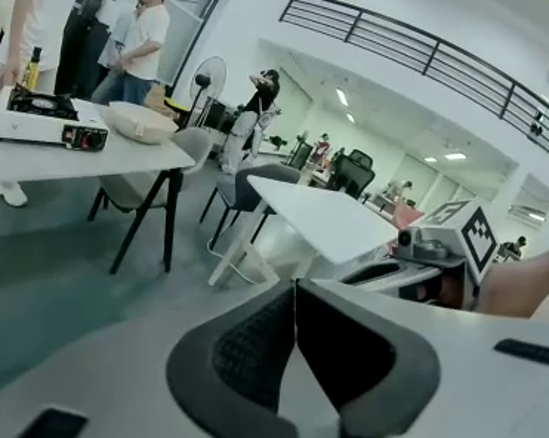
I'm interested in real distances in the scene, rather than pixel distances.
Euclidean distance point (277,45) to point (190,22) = 1.67 meters
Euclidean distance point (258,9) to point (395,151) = 4.24 meters
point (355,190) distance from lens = 2.45 meters
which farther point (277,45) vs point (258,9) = point (277,45)
